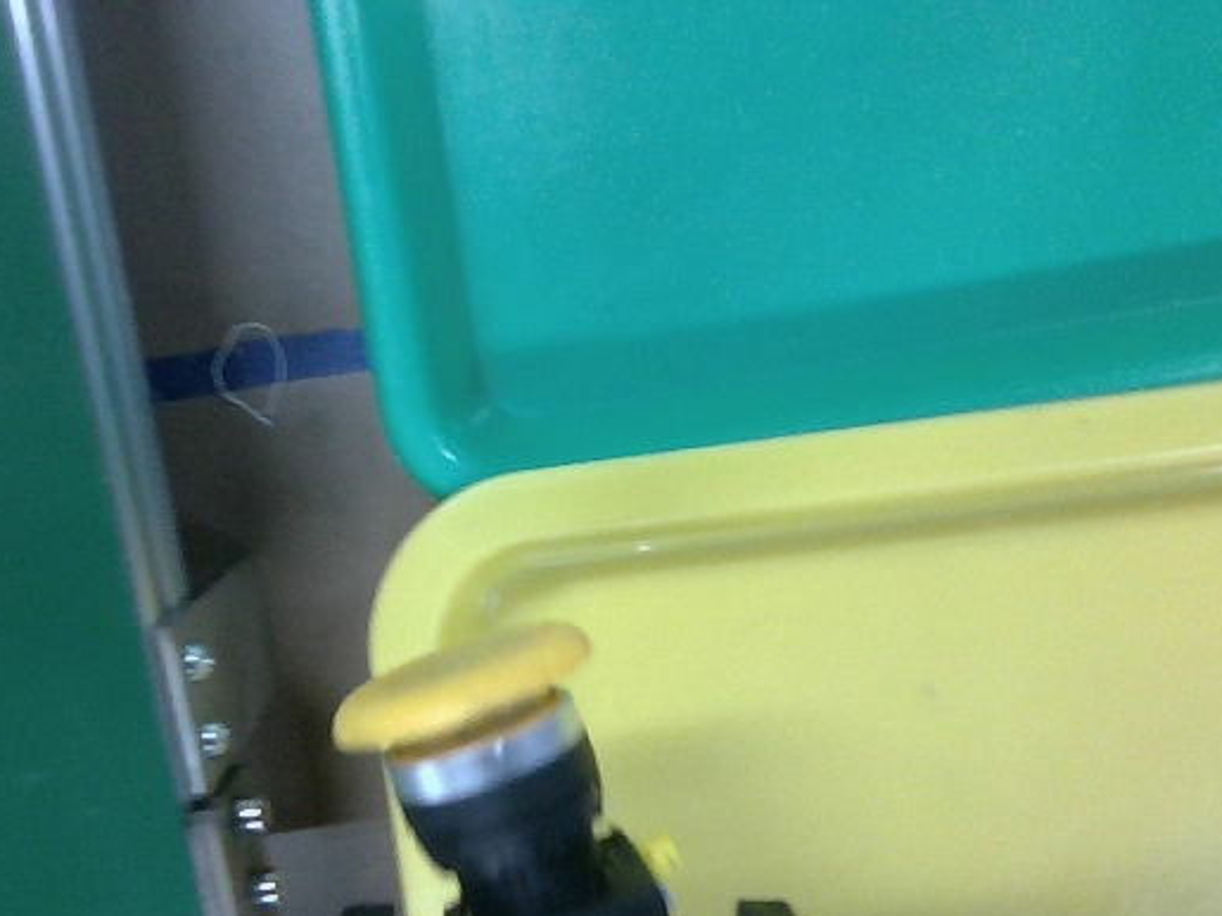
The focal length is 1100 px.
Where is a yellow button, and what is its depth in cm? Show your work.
Location: (456, 689)
Opposite edges: (335, 732), (589, 647)
Size in the image = sqrt((589 - 335)^2 + (732 - 647)^2) = 268 px
Actual size ≈ 3.8 cm
Distance from the camera = focal length * actual size / size in the image = 1100 * 3.8 / 268 = 15.6 cm
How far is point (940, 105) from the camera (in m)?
0.233
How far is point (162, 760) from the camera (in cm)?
19.4
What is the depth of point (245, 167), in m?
0.242
